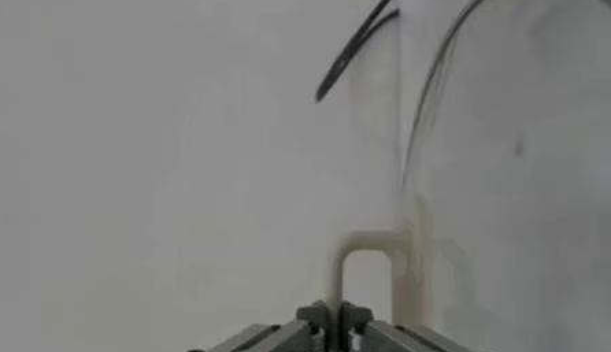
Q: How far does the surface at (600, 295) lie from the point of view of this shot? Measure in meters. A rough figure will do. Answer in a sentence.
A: The camera is separated from the surface at (600, 295) by 0.22 metres.
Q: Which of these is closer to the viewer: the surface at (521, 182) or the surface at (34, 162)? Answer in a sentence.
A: In the comparison between the surface at (521, 182) and the surface at (34, 162), the closer to the camera is the surface at (521, 182).
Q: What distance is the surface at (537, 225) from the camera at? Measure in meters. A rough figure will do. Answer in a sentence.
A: Looking through the camera, the surface at (537, 225) is about 0.28 metres away.
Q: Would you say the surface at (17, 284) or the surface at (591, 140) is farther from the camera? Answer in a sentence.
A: Of the surface at (17, 284) and the surface at (591, 140), the more distant from the viewpoint is the surface at (17, 284).
